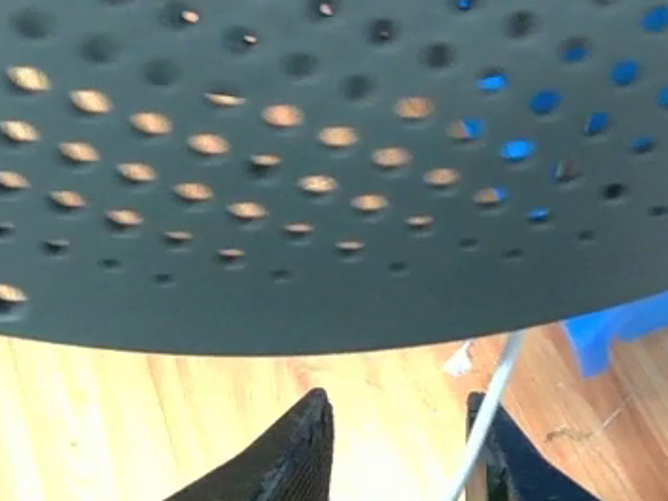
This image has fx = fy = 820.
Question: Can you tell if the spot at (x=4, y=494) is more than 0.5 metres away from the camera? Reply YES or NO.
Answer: NO.

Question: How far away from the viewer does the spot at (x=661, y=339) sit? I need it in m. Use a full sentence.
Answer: The camera is separated from the spot at (x=661, y=339) by 0.265 metres.

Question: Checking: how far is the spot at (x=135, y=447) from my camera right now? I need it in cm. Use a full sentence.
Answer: The distance from the camera to the spot at (x=135, y=447) is 31.1 centimetres.

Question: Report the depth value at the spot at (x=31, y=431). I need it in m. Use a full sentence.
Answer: Seen from the camera, the spot at (x=31, y=431) lies at a depth of 0.328 metres.

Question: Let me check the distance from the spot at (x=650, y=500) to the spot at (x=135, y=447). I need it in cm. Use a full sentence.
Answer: The estimated distance from the spot at (x=135, y=447) to the spot at (x=650, y=500) is 18.6 centimetres.

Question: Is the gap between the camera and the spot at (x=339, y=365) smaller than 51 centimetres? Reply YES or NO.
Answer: YES.

